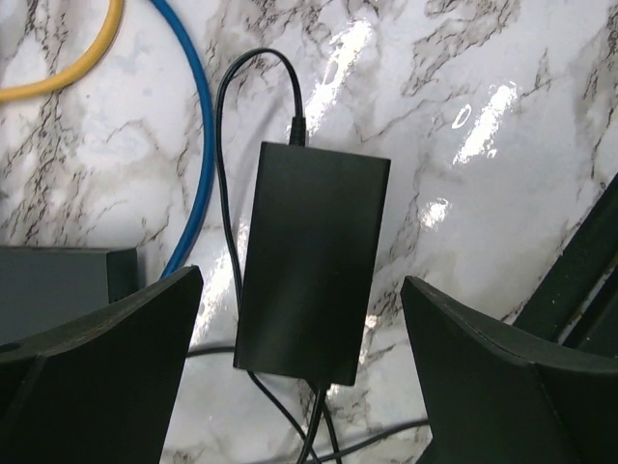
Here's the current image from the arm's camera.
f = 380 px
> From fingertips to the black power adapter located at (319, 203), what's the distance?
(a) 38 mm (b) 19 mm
a
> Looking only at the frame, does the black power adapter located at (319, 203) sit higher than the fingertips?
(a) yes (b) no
a
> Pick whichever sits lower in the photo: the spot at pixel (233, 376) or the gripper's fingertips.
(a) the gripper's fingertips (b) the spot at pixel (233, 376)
b
